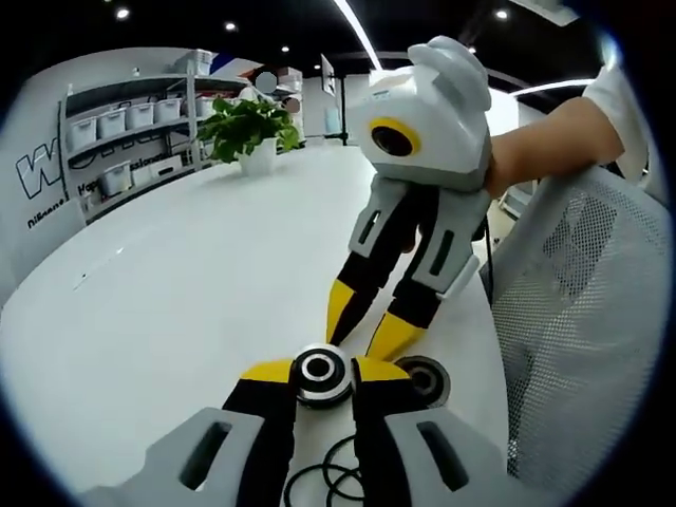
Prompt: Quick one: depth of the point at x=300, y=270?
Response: I'd estimate 23.9cm.

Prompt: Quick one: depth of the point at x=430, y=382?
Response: I'd estimate 11.0cm.

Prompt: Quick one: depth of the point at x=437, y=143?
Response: I'd estimate 8.9cm.

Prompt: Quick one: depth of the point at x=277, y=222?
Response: I'd estimate 35.4cm.

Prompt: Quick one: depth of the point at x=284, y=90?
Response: I'd estimate 318.5cm.

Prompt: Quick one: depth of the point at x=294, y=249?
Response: I'd estimate 27.8cm.

